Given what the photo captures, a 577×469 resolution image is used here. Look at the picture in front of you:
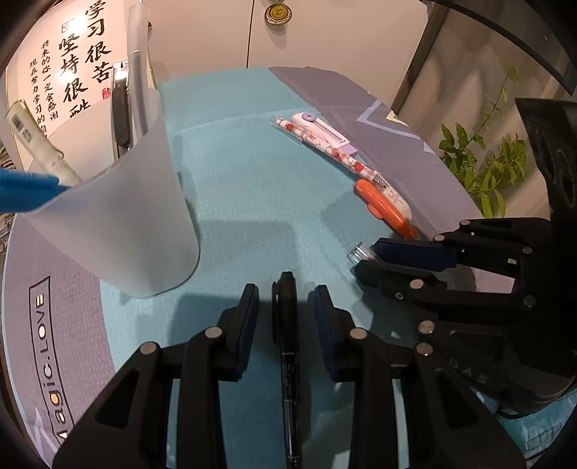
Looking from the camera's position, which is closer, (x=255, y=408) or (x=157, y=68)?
(x=255, y=408)

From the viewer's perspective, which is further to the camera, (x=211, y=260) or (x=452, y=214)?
(x=452, y=214)

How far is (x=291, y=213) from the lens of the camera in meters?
0.159

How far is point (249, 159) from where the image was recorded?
0.594 ft

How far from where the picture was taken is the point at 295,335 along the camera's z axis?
11.0 centimetres

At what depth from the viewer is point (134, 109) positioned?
6.5 centimetres

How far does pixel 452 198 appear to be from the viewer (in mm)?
207

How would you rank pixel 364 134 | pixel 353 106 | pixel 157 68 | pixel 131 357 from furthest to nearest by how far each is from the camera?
pixel 157 68, pixel 353 106, pixel 364 134, pixel 131 357

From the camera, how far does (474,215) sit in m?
0.202

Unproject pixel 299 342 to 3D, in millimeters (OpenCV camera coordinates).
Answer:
(6, 60, 114)

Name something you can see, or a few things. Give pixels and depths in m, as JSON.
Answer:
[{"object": "frosted pen cup", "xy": [119, 217], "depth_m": 0.057}, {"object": "black pen", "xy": [287, 325], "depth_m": 0.111}]

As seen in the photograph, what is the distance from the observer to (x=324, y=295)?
105mm

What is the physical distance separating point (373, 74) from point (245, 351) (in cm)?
76.7

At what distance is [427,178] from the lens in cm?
21.4

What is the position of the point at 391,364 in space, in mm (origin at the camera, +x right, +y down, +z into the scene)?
(35, 45, 62)

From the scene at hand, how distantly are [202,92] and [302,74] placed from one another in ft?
0.614

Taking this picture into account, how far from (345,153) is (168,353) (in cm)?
19.7

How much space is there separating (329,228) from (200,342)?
116 mm
